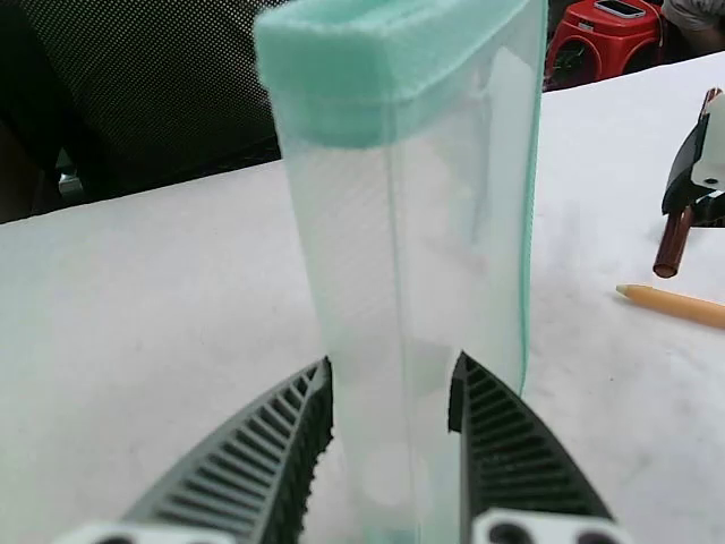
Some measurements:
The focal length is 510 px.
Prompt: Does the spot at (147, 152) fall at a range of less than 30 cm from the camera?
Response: No.

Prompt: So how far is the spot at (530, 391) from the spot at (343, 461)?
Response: 10.1 cm.

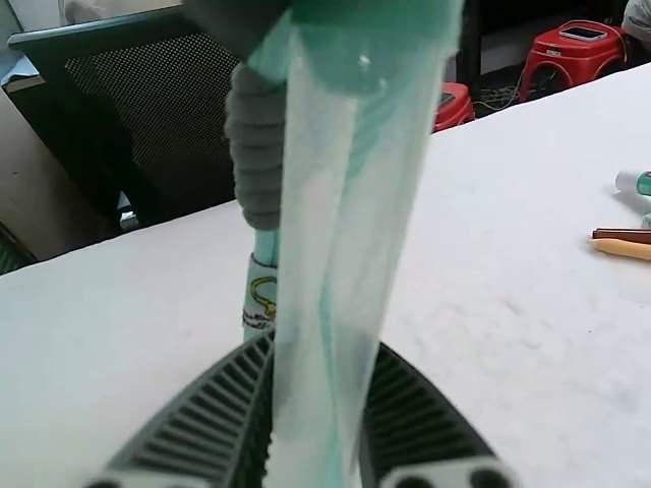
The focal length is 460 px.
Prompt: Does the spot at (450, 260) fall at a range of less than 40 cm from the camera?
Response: Yes.

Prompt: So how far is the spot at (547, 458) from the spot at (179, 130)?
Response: 62.3 cm.

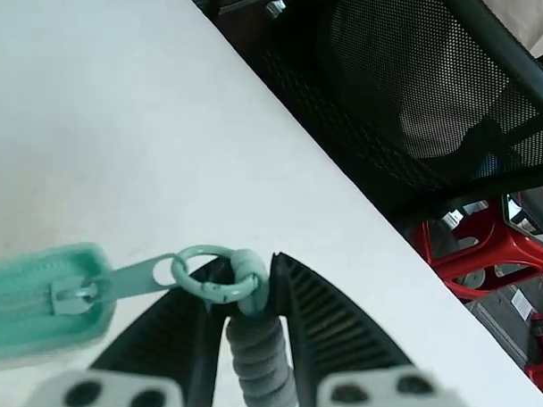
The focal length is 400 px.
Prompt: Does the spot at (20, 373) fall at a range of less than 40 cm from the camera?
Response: Yes.

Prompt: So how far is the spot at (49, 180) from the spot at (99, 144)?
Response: 5.6 cm.

